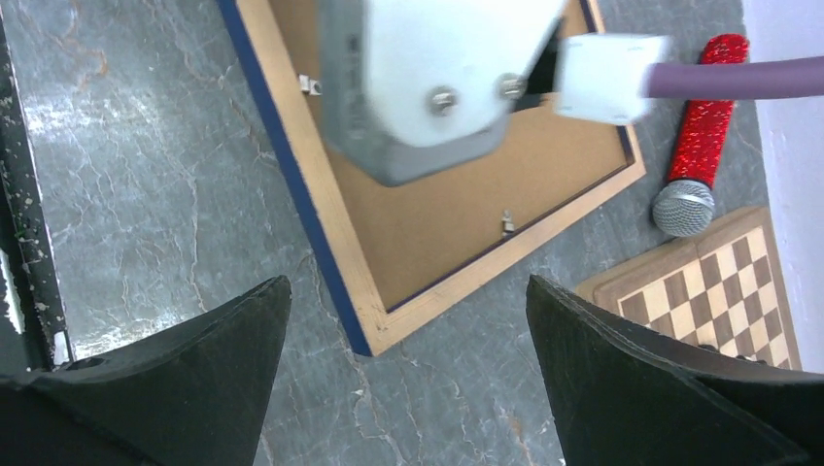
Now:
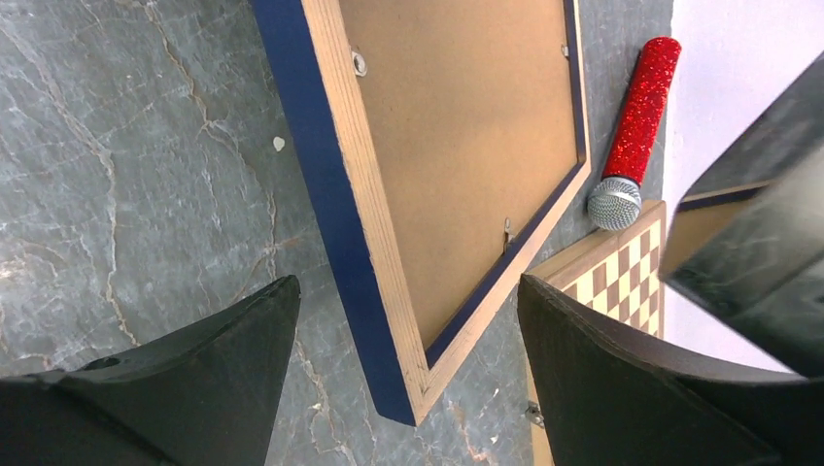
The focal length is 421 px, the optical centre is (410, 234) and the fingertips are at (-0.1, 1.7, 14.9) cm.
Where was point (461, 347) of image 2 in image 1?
[429, 304]
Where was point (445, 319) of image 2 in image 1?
[421, 285]
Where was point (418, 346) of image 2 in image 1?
[372, 289]
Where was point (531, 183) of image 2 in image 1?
[542, 181]
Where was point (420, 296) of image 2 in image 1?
[388, 261]
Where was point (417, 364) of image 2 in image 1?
[371, 305]
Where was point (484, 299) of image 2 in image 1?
[463, 270]
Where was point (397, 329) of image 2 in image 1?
[348, 274]
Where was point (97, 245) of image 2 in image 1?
[185, 243]
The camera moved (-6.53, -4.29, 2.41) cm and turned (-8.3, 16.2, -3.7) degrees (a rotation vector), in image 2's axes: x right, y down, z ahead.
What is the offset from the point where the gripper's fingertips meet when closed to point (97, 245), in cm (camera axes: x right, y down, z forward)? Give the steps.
In image 1: (185, 243)
Lens distortion: small
Without the rotation = (185, 243) rotated by (8.3, -16.2, 3.7) degrees = (-3, 153)
Parallax in x = -3 − 97 = -100 px
Pixels from centre = -3 − 410 = -413 px
Depth = (focal length × move right − pixels from centre × move ahead) ÷ parallax = (421 × (-6.53) − (-413) × 2.41) ÷ (-100) = (-2749.13 − (-995.33)) ÷ (-100) = -1753.8 ÷ (-100) = 17.5 cm
Right of the camera = (x − centre x) × depth ÷ focal length = (97 − 410) × 17.5 ÷ 421 = -13.0 cm
Down from the camera = (y − centre y) × depth ÷ focal length = (245 − 234) × 17.5 ÷ 421 = 0.5 cm
From the fingertips = (right, down, depth) − fingertips = (-13.0, 0.5, 17.5) − (-0.1, 1.7, 14.9) = (-12.9, -1.2, 2.6) cm
Would closing now pinch that exact spot? no
